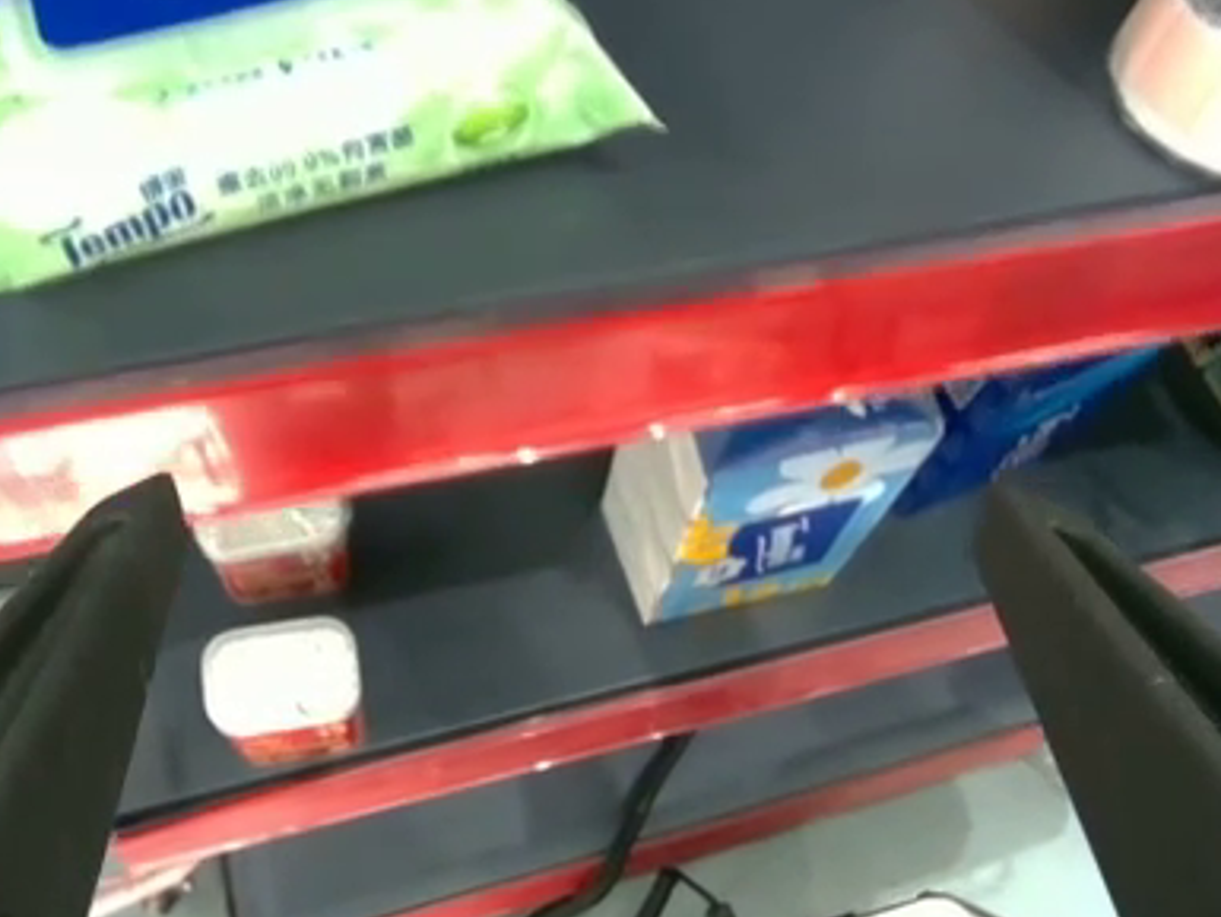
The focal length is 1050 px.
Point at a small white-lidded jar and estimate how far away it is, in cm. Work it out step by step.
Position in the image: (277, 680)
Endpoints: (203, 705), (360, 679)
Size in the image = √((360 − 203)² + (705 − 679)²) = 159 px
True size ≈ 8.7 cm
Distance = focal length × true size / size in the image = 1050 × 8.7 / 159 = 57.5 cm
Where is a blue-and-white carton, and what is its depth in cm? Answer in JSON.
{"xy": [769, 518], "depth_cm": 58.8}
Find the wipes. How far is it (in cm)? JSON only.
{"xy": [258, 118], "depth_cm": 25.8}
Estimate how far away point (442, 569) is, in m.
0.713
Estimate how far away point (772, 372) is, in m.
0.311
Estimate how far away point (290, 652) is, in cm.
59.5
